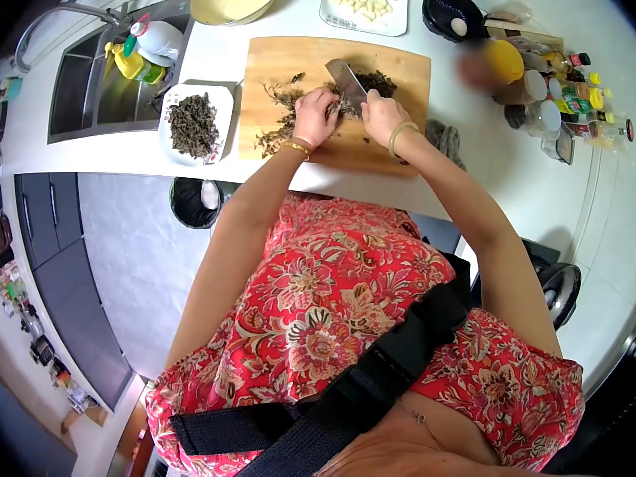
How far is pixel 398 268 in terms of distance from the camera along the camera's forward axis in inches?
7.27

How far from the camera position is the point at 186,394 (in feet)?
0.415

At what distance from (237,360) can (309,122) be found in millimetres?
390

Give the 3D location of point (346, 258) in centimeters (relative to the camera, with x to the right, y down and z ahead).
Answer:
(2.3, 1.6, 19.8)

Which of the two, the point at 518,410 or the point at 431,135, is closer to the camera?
the point at 518,410

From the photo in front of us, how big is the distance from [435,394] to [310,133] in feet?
1.387

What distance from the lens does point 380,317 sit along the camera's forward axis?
6.37 inches

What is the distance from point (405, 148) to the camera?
316mm

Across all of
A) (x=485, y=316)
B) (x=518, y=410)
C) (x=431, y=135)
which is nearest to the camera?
(x=518, y=410)

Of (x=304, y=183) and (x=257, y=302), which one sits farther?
(x=304, y=183)

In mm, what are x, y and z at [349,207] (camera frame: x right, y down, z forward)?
(53, -54, 416)

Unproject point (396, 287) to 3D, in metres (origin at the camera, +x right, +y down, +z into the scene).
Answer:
(0.059, 0.037, 0.176)

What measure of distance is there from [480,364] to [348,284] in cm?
11.7

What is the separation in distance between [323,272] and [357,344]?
6.1 centimetres

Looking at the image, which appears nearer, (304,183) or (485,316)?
(485,316)

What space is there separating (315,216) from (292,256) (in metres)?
0.225

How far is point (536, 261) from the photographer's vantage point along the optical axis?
651mm

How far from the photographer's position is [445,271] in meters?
0.193

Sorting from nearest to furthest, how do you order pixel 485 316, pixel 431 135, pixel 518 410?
pixel 518 410
pixel 485 316
pixel 431 135

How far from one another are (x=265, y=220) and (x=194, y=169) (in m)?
0.311

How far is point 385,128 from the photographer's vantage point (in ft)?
1.072

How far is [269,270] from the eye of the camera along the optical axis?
7.59 inches

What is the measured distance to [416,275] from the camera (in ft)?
0.583
